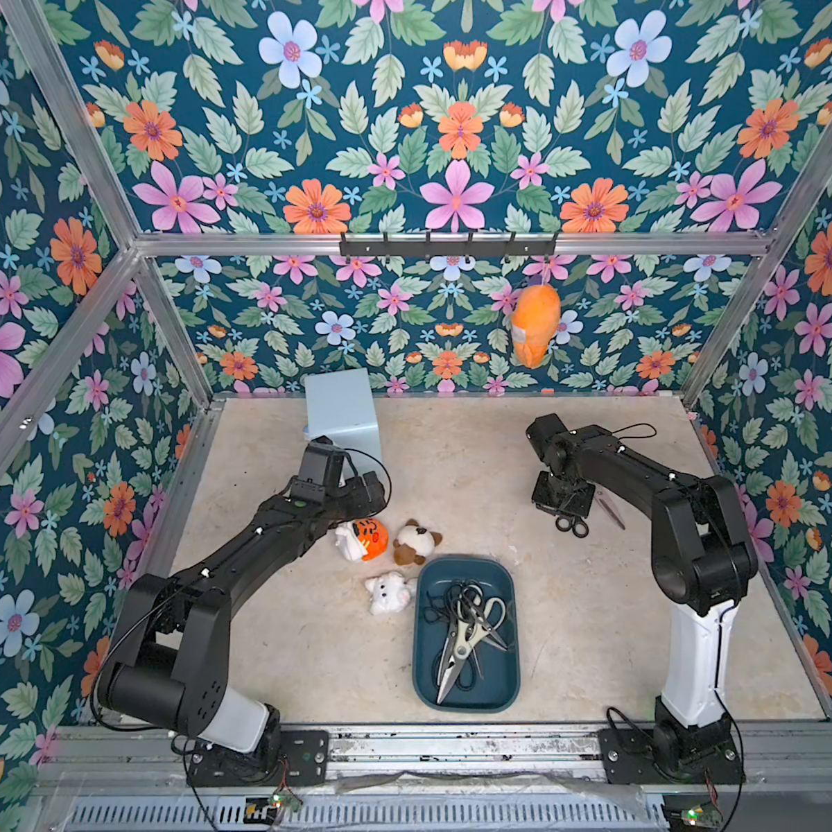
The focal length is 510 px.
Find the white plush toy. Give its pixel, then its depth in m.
(391, 593), 0.879 m
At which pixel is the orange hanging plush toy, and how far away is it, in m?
(536, 310), 0.985 m
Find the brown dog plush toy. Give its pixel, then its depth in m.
(413, 543), 0.946 m
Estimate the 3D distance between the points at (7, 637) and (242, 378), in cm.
69.5
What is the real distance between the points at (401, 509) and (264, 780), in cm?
49.9
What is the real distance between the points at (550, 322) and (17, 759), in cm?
109.8
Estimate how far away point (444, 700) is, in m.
0.792
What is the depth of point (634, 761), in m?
0.743
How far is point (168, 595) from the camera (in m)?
0.461
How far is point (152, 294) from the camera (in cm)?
101.8
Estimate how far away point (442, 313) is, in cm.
110.1
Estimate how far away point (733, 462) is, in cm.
110.8
